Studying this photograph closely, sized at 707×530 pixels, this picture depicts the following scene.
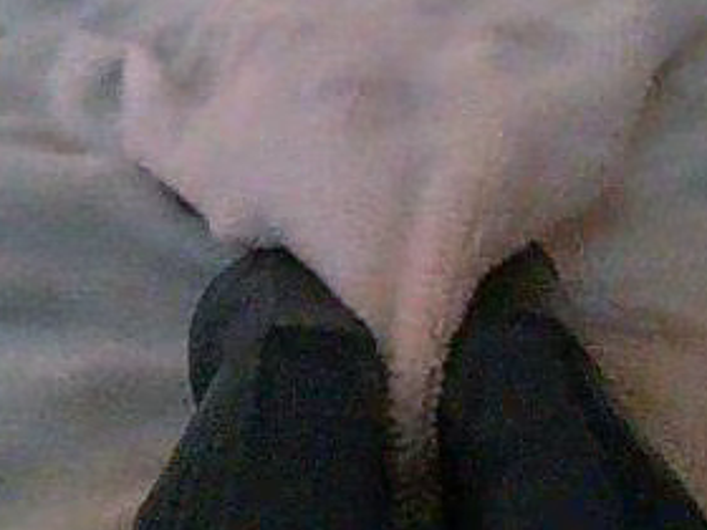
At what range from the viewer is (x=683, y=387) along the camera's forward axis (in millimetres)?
108

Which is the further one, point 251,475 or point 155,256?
point 155,256

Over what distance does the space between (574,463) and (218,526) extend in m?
0.023

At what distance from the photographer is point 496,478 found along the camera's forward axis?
2.65 inches

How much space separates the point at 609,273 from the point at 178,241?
0.152 ft

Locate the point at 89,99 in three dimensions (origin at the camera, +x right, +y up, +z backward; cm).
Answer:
(-3.0, 1.9, -11.7)

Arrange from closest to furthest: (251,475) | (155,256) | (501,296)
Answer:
(251,475), (501,296), (155,256)

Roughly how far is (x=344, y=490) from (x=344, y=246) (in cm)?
2.7

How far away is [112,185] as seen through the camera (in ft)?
0.351

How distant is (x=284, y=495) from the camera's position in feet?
0.208

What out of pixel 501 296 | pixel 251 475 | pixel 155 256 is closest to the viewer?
pixel 251 475

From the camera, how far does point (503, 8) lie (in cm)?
12.4

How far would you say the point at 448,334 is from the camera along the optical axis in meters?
0.080

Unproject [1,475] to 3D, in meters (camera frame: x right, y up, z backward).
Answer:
(-0.031, -0.019, -0.091)

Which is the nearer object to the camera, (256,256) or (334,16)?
(256,256)

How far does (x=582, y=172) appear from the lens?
102mm

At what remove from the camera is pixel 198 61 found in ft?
0.383

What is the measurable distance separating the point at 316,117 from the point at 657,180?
0.156 ft

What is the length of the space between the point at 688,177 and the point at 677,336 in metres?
0.024

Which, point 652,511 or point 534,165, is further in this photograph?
point 534,165

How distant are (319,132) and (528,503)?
0.143ft

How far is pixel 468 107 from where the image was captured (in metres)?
0.100

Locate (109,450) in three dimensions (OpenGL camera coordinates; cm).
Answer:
(-2.3, -1.7, -9.6)
